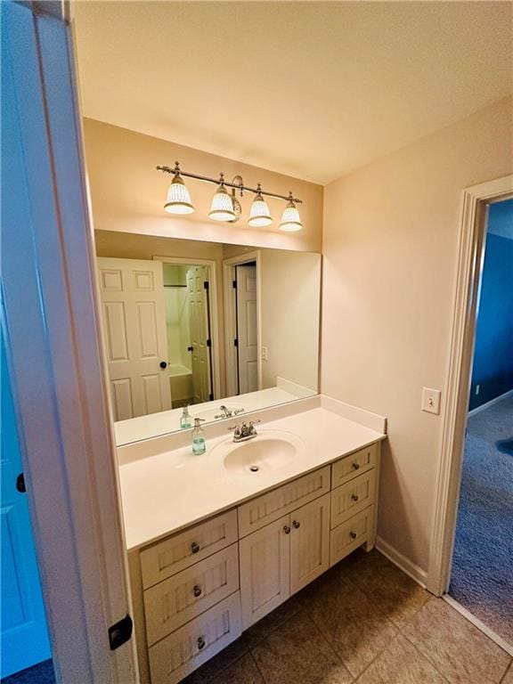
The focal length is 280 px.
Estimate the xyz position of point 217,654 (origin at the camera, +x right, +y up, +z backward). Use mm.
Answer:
(-173, -1396, -1273)

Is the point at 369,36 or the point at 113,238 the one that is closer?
the point at 369,36

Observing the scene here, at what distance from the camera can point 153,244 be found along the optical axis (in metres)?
1.45

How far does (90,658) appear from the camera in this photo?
1.65 feet

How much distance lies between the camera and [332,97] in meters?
1.08

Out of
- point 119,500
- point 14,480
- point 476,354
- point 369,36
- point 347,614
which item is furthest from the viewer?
point 476,354

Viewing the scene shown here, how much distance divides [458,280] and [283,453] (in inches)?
48.5

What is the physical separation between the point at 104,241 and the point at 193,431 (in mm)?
1042

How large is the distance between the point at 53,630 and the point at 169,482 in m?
0.78

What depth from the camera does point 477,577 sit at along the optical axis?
1585 millimetres

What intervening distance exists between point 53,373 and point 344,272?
171 cm

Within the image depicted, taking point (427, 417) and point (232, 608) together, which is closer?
point (232, 608)

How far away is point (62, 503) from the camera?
0.44 m

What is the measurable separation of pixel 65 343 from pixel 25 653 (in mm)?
1772

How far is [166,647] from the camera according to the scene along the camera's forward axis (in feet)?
3.43

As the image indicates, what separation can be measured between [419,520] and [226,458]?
111 cm

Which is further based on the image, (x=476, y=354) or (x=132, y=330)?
(x=476, y=354)

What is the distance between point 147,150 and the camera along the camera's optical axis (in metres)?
1.30

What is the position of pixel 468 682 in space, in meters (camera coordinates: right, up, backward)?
(0.86, -1.37, -1.15)

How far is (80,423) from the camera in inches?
17.2

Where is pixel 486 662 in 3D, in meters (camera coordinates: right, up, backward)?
(0.98, -1.37, -1.22)

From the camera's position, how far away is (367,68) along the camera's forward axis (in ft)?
3.11

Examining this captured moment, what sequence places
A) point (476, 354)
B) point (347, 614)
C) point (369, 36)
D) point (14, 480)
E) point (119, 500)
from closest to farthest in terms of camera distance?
point (119, 500), point (369, 36), point (14, 480), point (347, 614), point (476, 354)
